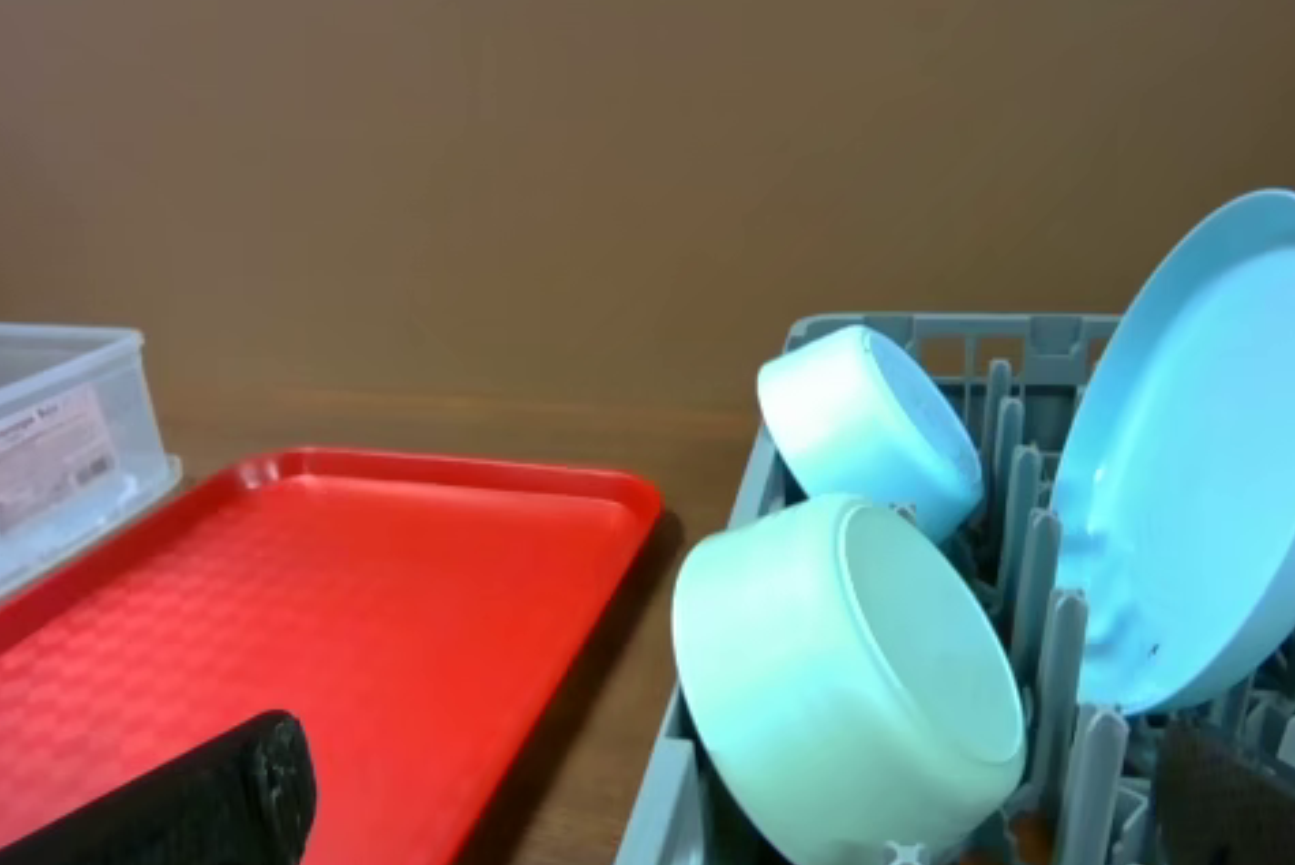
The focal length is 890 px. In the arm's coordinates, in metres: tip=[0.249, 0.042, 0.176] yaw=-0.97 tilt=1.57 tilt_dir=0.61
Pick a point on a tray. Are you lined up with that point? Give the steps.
Tray: pixel (369, 590)
Where the gripper would land, going straight down: below the picture
Gap right in the picture ≈ -0.199 m
Gap up in the picture ≈ 0.309 m
Picture right, in the arm's axes = (cos(yaw), sin(yaw)) = (cos(-0.97), sin(-0.97)) = (0.565, -0.825)
Picture up, in the arm's axes = (-sin(yaw), cos(yaw)) = (0.825, 0.565)
Move = gap right × picture right + gap up × picture up = -0.199 × (0.565, -0.825) + 0.309 × (0.825, 0.565) = (0.142, 0.339) m
Target = tip + move = (0.249, 0.042) + (0.142, 0.339) = (0.391, 0.381) m
Length of the move = √(0.142² + 0.339²) = 0.368 m
Lined up (within 0.02 m)? 0.368 ≥ 0.02, so no
